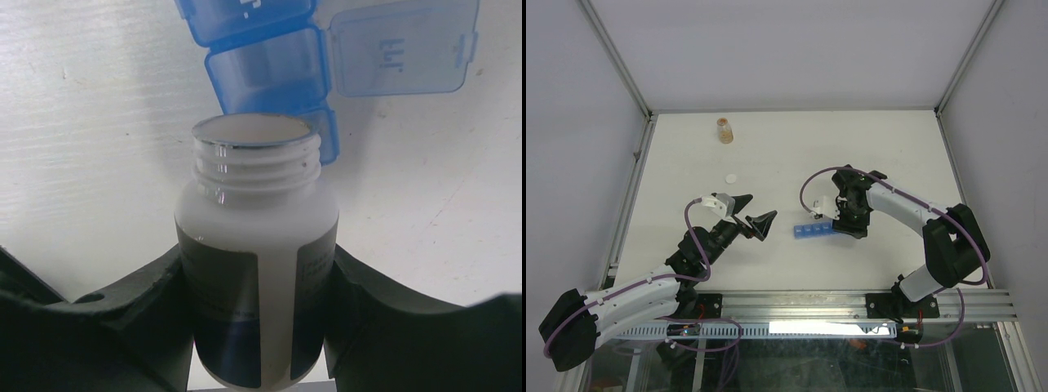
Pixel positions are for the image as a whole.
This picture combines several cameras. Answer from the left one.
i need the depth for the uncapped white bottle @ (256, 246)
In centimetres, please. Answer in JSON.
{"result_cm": 8.7}
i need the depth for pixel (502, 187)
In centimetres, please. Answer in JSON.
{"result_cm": 17.3}
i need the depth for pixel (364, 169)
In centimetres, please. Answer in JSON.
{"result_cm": 16.3}
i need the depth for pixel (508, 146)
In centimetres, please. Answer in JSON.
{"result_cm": 15.3}
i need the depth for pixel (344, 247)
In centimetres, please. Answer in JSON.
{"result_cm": 20.9}
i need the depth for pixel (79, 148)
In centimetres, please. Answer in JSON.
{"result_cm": 15.1}
